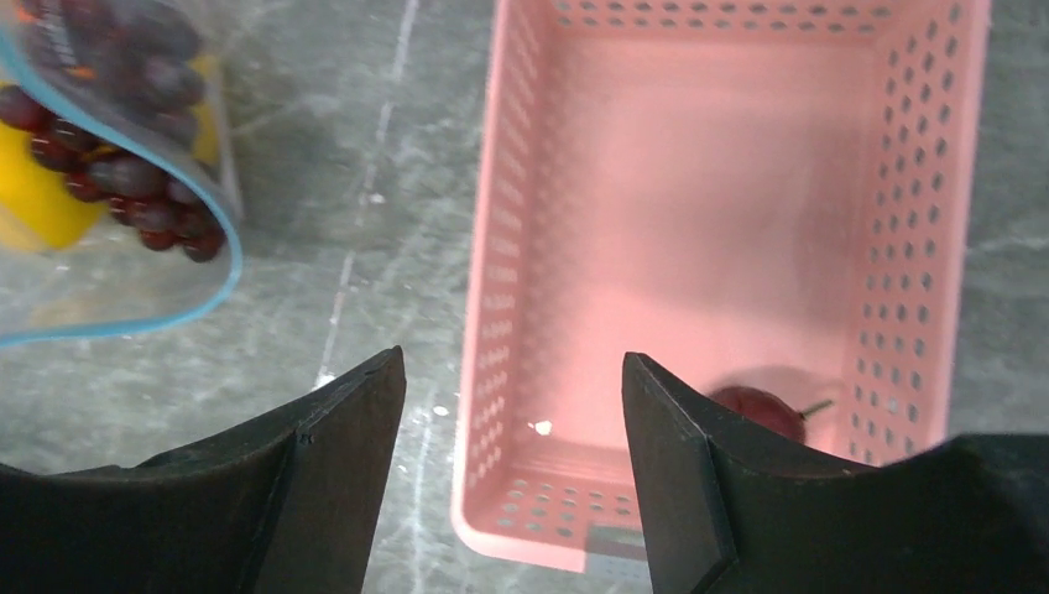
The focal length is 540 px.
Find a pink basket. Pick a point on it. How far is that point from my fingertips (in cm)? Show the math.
Where the fingertips would meet: at (513, 362), depth ~ 14.9 cm
Pink basket: at (730, 141), depth ~ 31.4 cm
Ahead = object depth - fingertip depth = 31.4 - 14.9 = 16.5 cm
Right of the fingertips ~ 12.1 cm
Down from the fingertips ~ -10.8 cm
Total distance = sqrt(ahead**2 + right**2 + down**2) = sqrt(16.5**2 + 12.1**2 + (-10.8)**2) = 23.1 cm
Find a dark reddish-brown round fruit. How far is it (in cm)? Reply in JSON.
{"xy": [52, 155], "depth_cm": 25.1}
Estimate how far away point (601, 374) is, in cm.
32.5
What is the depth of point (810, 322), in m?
0.31
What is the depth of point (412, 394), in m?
0.34
